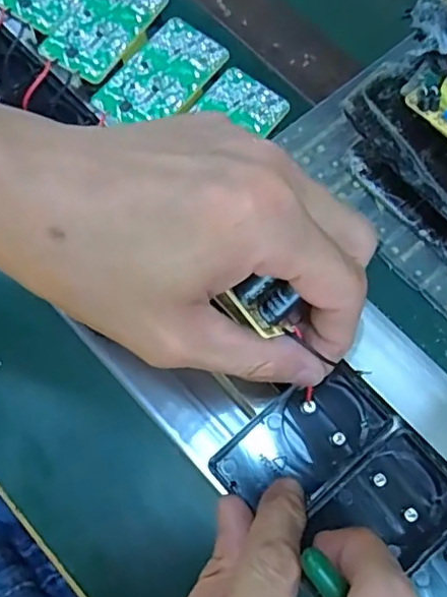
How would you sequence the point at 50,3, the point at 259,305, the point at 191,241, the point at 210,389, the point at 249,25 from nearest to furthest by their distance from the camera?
1. the point at 191,241
2. the point at 259,305
3. the point at 210,389
4. the point at 50,3
5. the point at 249,25

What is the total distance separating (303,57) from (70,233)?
283 millimetres

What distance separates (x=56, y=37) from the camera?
299 millimetres

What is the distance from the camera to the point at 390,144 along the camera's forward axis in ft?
1.050

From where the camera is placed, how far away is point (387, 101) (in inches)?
13.04

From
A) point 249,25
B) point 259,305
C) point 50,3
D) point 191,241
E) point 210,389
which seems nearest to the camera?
point 191,241

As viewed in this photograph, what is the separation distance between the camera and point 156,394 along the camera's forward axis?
270mm

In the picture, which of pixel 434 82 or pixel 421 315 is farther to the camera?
pixel 421 315

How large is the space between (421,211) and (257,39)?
17.4 centimetres

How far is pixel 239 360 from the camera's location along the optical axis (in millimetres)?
207

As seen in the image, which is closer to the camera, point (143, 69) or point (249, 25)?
point (143, 69)

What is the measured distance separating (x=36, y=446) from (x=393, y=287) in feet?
0.737

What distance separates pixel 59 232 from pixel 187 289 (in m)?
0.041

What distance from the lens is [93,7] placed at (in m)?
0.305

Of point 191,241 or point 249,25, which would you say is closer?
point 191,241

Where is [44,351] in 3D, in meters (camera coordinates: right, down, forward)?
(-0.106, 0.032, 0.352)

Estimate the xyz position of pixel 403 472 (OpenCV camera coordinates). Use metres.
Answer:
(0.079, 0.076, 0.243)

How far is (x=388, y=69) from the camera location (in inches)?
13.16

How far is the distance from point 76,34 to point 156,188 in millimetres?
166

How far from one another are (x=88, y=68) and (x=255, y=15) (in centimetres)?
17.2

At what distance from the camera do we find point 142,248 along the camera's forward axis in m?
0.174

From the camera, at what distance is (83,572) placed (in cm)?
29.6

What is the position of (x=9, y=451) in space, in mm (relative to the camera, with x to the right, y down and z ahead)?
(-116, 84, 324)
